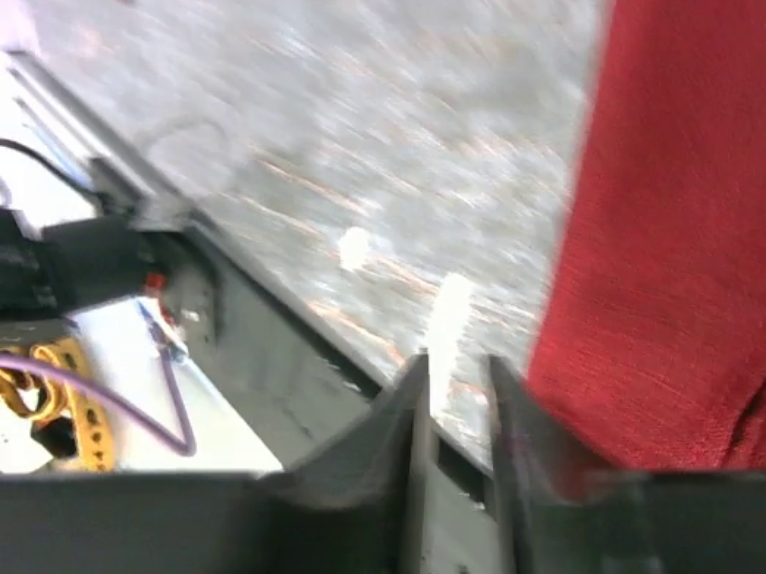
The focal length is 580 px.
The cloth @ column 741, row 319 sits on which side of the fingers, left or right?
right
